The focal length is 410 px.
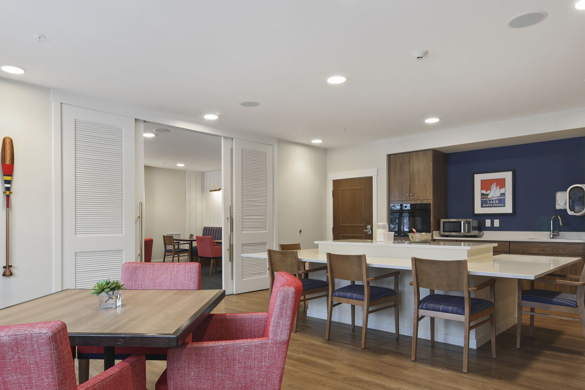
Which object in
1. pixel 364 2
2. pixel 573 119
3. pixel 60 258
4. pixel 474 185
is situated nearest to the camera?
pixel 364 2

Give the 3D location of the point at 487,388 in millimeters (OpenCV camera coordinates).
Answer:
(1257, 1257, 2662)

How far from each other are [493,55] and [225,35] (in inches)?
87.4

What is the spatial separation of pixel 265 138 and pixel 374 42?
11.6ft

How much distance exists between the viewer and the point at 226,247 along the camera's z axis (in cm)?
601

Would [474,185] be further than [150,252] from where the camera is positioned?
No

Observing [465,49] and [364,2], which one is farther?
[465,49]

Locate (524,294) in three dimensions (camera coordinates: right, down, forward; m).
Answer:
(1.97, 0.86, 3.56)

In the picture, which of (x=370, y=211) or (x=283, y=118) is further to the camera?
(x=370, y=211)

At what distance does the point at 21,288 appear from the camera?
3.78 meters

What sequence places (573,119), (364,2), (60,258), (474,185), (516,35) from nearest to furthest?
1. (364,2)
2. (516,35)
3. (60,258)
4. (573,119)
5. (474,185)

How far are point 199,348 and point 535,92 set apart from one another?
4550 mm

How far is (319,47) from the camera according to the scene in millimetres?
3296

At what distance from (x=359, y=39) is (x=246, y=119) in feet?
8.50

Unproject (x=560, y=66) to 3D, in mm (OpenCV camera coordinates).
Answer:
(2369, -1131, 3843)

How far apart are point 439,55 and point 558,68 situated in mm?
1229

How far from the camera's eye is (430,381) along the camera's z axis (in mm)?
2772

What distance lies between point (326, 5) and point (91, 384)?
247 centimetres

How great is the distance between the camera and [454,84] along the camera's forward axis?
4252 millimetres

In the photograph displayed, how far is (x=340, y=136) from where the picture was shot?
673 centimetres

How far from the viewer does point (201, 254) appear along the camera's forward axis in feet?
29.5

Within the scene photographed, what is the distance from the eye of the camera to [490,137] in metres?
5.96

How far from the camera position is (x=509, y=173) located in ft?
21.1
